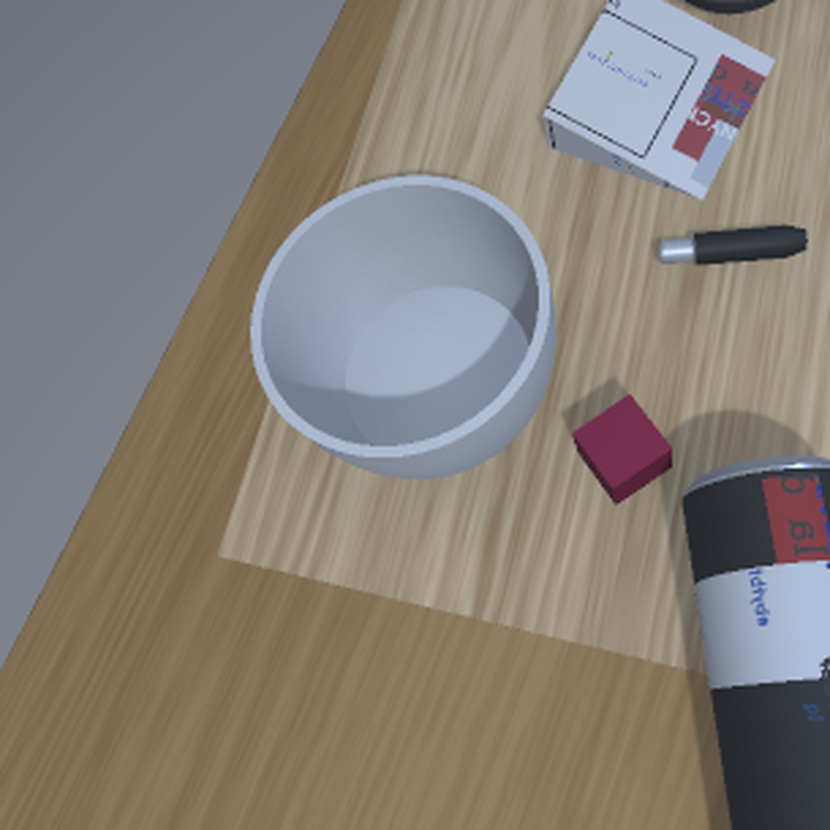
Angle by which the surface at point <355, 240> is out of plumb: 5 degrees
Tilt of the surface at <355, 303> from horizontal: 71 degrees
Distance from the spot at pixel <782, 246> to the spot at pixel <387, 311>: 156 millimeters
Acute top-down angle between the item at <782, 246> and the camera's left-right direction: 2 degrees
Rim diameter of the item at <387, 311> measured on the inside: 96 millimeters
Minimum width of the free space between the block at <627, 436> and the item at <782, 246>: 62 millimeters
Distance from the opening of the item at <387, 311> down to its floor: 58 millimeters
